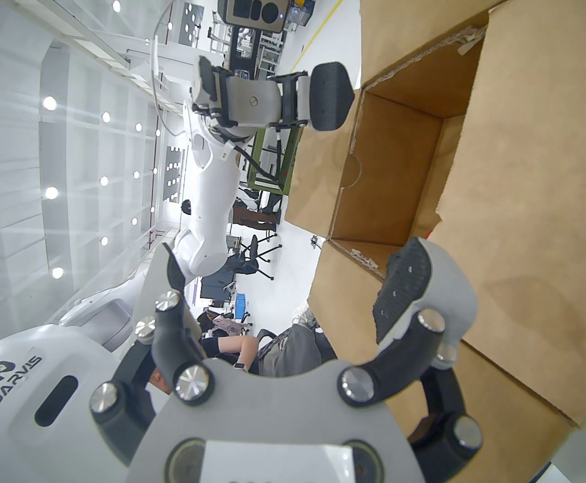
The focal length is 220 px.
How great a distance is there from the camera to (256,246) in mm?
3442

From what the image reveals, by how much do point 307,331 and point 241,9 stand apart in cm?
93.3

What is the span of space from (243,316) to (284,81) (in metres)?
4.425

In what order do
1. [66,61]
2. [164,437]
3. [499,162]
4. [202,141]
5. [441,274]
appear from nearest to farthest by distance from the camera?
[164,437], [441,274], [499,162], [202,141], [66,61]

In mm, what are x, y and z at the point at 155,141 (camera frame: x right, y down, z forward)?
(-3532, -2506, 5695)

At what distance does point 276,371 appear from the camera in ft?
2.748

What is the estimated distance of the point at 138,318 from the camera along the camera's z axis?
3.17 inches

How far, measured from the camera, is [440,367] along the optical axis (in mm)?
69

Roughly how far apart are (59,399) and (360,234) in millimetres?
495

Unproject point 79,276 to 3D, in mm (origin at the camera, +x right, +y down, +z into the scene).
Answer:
(-3958, 791, 3938)

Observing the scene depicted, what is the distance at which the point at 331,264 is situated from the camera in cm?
32.4

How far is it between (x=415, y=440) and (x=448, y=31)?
276mm

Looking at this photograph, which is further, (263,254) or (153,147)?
(153,147)

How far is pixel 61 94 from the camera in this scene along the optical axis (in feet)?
10.108

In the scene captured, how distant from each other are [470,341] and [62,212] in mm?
5152

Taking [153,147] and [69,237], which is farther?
[153,147]

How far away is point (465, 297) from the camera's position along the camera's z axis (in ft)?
0.235

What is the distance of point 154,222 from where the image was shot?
5869 millimetres

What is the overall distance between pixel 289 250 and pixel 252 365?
1.876 m

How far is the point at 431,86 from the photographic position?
0.248 m

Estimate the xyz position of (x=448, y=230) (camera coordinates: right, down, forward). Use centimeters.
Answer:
(12.0, -0.3, 15.7)

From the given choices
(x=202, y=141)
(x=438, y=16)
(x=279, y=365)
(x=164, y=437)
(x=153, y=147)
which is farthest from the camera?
(x=153, y=147)

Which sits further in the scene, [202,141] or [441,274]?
[202,141]
